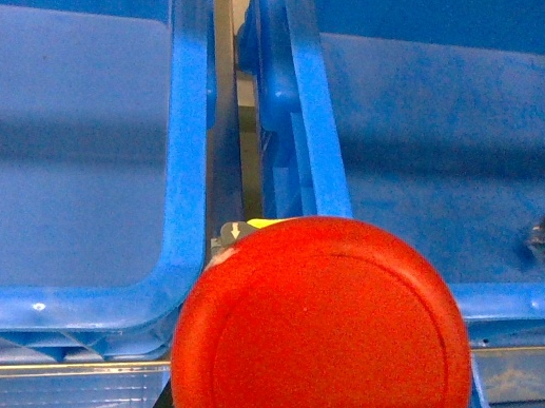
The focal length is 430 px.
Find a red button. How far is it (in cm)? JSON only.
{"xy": [320, 347], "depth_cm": 5.5}
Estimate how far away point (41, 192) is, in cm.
31.5
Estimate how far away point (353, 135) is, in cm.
38.7
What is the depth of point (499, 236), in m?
0.370
